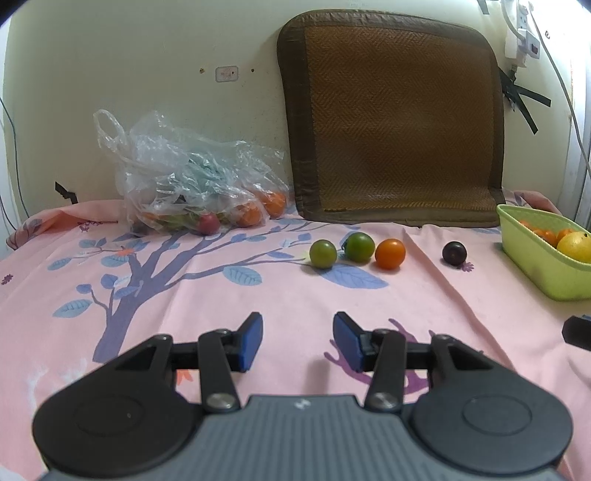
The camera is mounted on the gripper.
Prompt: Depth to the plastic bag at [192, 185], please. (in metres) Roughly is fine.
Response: 0.30 metres or so.

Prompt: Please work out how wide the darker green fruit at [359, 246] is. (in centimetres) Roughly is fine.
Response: It measures about 3 centimetres.

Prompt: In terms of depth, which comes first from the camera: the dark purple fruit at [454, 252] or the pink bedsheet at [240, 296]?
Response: The pink bedsheet, by the look of it.

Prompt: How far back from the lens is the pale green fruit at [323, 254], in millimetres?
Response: Looks like 248 millimetres.

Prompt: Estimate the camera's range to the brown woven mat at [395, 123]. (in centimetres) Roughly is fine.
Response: 36 centimetres, roughly.

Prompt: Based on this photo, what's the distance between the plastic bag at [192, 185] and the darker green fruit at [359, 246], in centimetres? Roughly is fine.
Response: That's roughly 20 centimetres.

